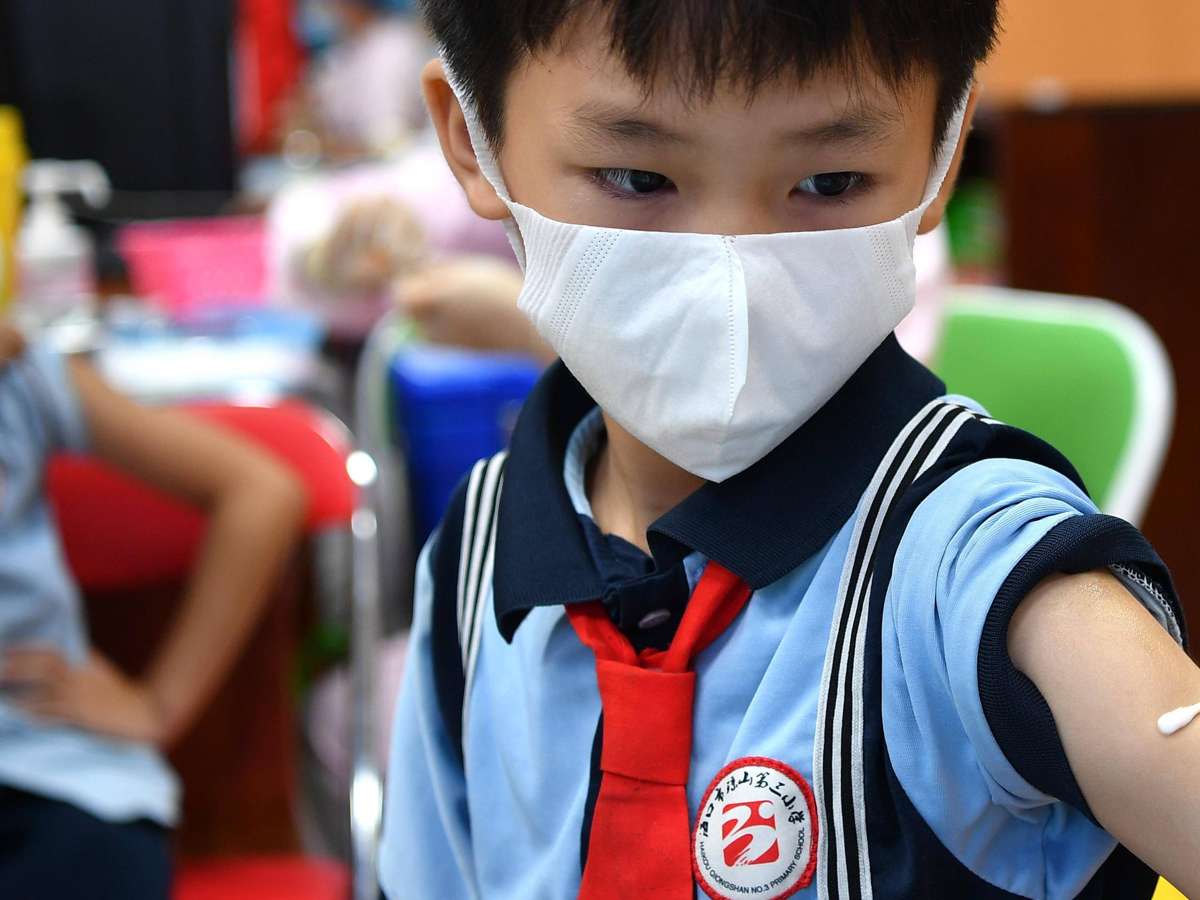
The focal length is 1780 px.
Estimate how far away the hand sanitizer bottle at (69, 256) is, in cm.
238.5
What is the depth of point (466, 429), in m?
1.699
